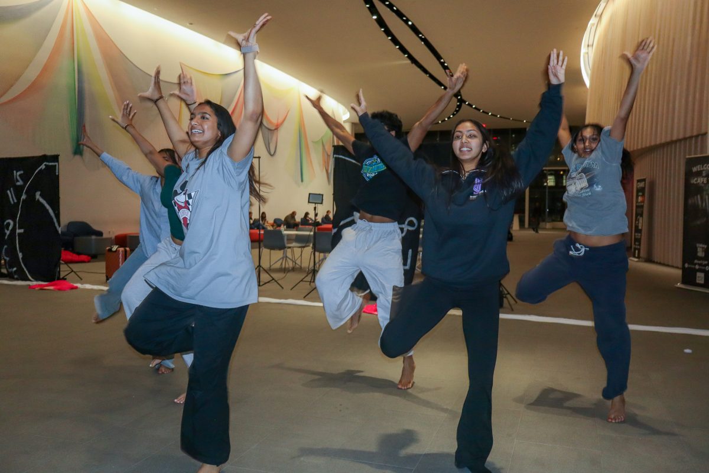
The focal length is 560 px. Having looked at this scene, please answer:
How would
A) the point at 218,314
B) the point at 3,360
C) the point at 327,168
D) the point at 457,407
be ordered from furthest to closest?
the point at 327,168 > the point at 3,360 > the point at 457,407 > the point at 218,314

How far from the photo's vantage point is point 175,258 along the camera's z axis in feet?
8.01

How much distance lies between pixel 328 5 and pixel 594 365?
9995mm

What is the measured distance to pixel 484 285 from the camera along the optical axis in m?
2.40

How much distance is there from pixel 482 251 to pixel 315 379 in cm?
186

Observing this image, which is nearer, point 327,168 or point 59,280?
point 59,280

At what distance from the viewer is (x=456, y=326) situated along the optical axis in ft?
18.4

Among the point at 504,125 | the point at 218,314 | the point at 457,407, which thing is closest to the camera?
the point at 218,314

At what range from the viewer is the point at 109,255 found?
28.2 ft

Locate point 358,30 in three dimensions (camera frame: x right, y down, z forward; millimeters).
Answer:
(108, -5001, 13664)

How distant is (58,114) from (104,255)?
3167 millimetres

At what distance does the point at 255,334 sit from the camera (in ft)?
16.9

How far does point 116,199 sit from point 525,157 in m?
12.1

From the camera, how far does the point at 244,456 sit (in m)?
2.57

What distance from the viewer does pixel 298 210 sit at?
20.6 metres

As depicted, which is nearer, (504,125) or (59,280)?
(59,280)

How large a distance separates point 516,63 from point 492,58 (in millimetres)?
982

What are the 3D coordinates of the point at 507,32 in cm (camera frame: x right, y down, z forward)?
(373, -497, 1375)

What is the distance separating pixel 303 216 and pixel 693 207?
14.4 meters

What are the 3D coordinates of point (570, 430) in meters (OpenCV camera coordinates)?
(1.13, 1.01, 2.94)

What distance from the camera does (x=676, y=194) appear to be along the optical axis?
11.7m

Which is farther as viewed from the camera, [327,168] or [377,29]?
[327,168]

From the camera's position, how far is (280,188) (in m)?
19.1
